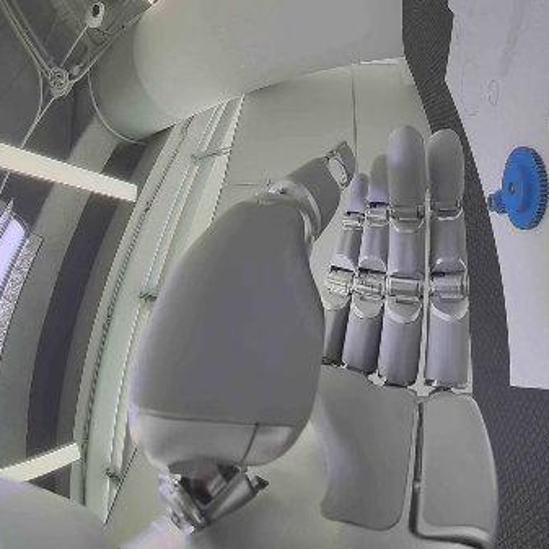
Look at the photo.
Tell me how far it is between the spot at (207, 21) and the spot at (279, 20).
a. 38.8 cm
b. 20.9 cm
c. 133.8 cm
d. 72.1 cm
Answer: a. 38.8 cm
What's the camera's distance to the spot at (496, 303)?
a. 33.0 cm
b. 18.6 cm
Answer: b. 18.6 cm
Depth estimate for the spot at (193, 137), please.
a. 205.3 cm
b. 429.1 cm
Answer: a. 205.3 cm
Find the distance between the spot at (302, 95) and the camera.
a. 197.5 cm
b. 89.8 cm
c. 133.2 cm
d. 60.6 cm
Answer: c. 133.2 cm
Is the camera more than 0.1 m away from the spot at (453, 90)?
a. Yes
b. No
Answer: a. Yes
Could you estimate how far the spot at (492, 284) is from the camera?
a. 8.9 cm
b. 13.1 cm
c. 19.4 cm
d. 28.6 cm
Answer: c. 19.4 cm
